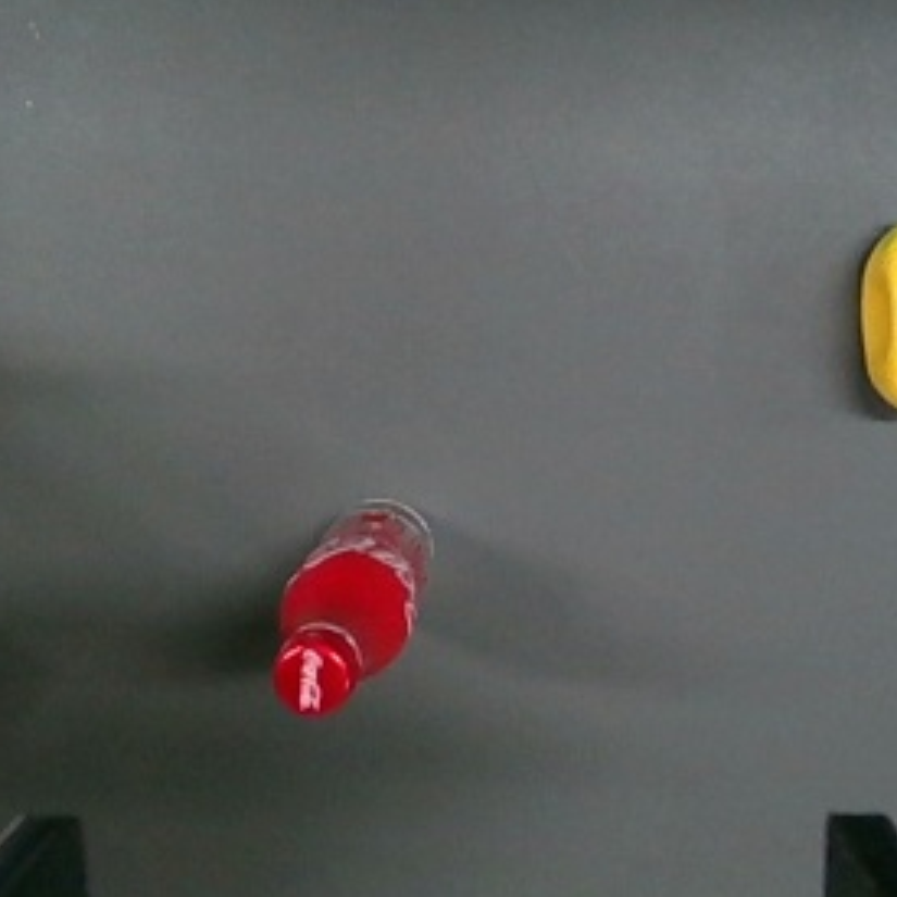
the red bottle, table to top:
19 centimetres
